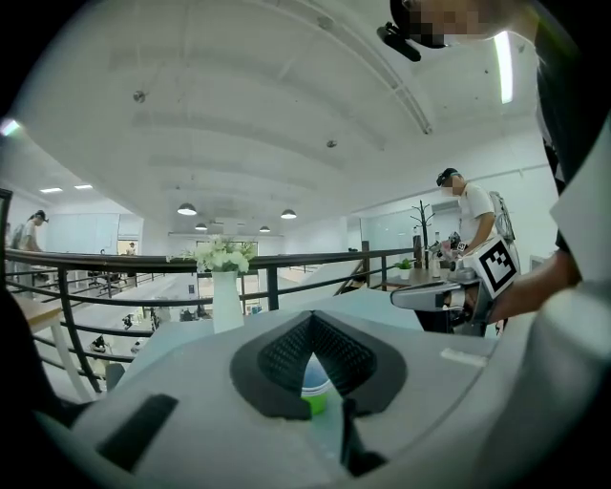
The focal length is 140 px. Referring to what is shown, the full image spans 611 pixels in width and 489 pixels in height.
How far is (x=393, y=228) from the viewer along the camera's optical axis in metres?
4.570

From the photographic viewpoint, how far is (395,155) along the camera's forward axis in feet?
9.316

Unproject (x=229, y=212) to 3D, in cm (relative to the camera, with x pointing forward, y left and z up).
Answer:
(575.1, 352.2, 123.9)

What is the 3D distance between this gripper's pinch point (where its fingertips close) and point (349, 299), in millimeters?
790

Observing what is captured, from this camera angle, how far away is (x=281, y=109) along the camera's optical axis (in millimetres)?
2124

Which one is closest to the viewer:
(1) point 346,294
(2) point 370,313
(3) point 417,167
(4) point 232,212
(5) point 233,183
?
(2) point 370,313

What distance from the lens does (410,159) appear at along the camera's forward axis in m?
2.579

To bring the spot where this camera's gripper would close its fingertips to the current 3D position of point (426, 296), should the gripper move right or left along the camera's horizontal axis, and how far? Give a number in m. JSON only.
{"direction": "right", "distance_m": 0.133}

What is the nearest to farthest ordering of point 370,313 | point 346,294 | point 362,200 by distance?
point 370,313 → point 346,294 → point 362,200

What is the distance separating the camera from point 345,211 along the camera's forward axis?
426.7cm

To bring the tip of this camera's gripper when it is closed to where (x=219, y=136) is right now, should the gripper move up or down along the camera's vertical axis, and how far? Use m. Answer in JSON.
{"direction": "up", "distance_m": 2.392}

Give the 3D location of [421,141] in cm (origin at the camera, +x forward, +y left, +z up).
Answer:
(228.3, -241.7, 215.5)

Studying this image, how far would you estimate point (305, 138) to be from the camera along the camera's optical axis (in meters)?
2.986

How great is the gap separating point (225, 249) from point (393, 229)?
5.262 m

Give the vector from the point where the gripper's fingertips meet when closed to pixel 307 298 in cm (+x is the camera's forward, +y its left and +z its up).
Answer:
(243.9, 5.0, -101.5)

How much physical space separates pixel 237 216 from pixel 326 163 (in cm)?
441.1

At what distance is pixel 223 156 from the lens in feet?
10.242

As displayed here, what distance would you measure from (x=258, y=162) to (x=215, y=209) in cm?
324.4

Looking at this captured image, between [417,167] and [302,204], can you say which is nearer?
[417,167]

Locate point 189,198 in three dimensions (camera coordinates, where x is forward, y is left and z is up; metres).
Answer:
(4.314, 4.487, 1.587)

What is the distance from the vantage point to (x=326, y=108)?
6.873 ft

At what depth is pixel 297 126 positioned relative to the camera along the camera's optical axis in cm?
259.4

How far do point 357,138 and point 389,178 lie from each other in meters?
1.238

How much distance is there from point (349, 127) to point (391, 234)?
11.985ft

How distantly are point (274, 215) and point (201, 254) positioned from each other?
22.238ft

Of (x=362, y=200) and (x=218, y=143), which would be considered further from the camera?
(x=362, y=200)
